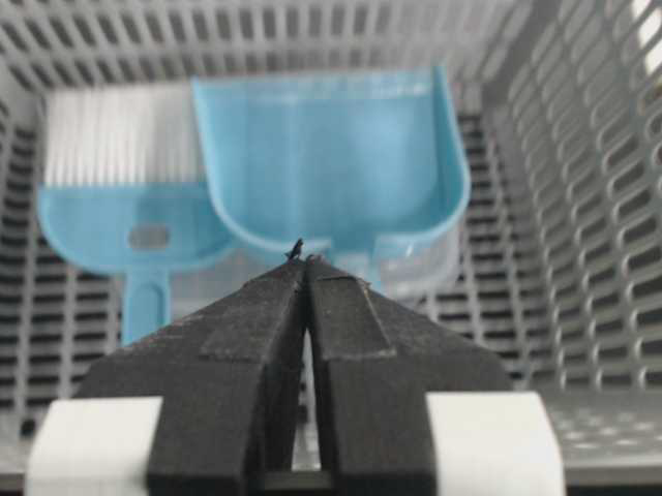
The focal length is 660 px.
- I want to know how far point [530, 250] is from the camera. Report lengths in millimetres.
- 410 mm
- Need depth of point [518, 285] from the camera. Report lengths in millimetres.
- 403 mm
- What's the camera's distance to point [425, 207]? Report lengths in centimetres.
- 39.4 cm
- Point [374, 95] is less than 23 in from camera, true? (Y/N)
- Y
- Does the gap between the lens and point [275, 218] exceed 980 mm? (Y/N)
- N
